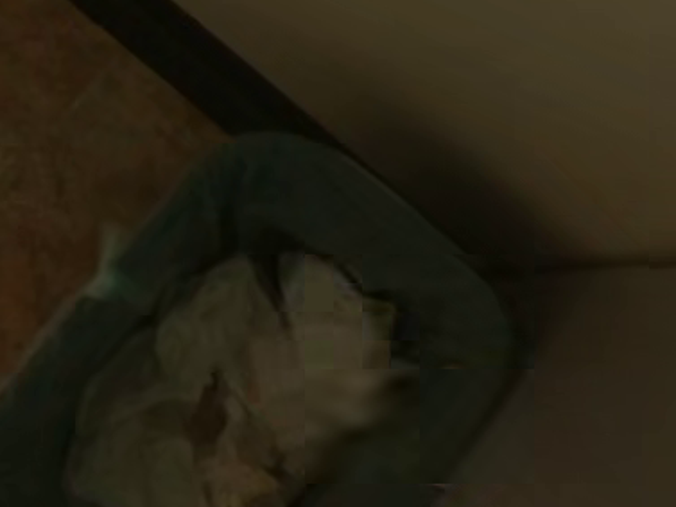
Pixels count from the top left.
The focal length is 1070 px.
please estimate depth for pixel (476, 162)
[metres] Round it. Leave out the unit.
0.79
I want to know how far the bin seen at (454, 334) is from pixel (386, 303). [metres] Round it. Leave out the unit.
0.11
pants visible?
no
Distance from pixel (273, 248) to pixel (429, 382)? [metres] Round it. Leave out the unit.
0.19
